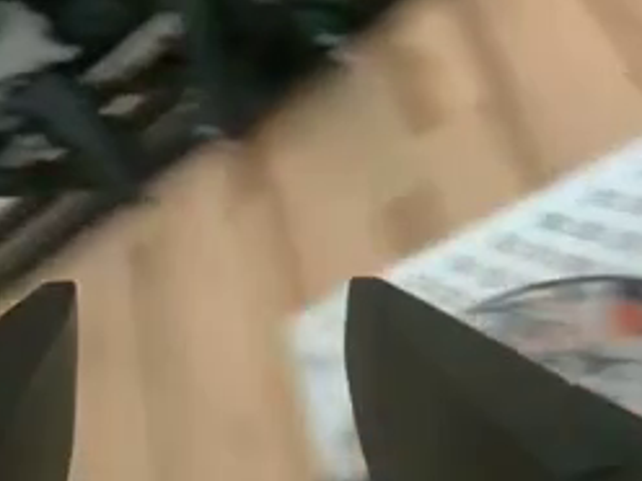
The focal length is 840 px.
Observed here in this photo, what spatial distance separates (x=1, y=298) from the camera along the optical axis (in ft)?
2.340

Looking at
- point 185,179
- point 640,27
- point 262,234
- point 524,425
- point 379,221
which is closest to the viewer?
point 524,425

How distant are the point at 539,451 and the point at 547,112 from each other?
0.411m

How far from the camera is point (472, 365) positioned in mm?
85

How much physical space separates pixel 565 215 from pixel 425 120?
23.1 centimetres

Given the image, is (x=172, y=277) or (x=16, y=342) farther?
(x=172, y=277)

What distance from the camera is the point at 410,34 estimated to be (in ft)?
1.759

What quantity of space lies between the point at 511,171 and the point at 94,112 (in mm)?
223

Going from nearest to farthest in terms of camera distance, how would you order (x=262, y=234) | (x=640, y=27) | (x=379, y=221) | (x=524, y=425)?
(x=524, y=425)
(x=640, y=27)
(x=379, y=221)
(x=262, y=234)

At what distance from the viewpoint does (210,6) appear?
337 mm

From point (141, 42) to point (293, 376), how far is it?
0.223 m

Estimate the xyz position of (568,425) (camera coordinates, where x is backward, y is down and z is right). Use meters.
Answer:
(-0.074, 0.015, 0.019)

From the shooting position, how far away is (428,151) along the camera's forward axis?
1.632ft

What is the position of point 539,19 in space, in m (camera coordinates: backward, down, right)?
(-0.486, -0.122, 0.117)

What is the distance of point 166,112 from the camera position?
63.2 centimetres

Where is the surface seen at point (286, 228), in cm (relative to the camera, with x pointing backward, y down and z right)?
(-54.1, -0.8, -2.4)

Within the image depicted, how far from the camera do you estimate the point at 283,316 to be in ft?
1.693

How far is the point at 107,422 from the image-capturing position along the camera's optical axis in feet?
1.881

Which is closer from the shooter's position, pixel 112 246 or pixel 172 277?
pixel 172 277

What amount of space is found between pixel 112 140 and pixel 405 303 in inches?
10.40

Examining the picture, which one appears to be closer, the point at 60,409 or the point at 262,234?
the point at 60,409

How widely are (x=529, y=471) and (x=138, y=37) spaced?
32.2 cm

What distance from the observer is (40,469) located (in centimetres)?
7.9
